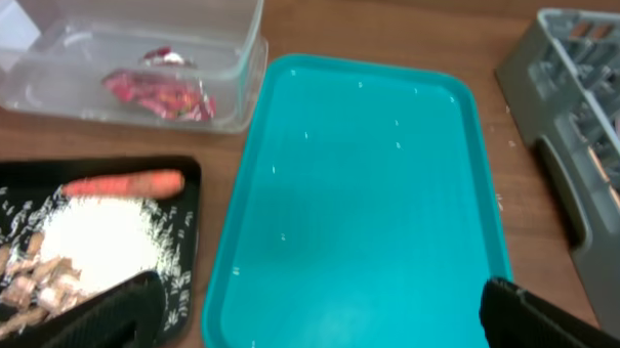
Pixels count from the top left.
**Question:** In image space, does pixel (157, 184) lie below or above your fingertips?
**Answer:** In the image, pixel (157, 184) is above the fingertips.

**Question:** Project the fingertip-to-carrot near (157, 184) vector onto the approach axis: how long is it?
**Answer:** The gripper's remaining advance to be level with the carrot is 235mm.

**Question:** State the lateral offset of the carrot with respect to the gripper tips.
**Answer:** The off-center distance of the carrot from the gripper centerline is 174mm left.

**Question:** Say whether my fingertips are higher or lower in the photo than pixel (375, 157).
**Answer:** In the photo, the fingertips appear lower than pixel (375, 157).

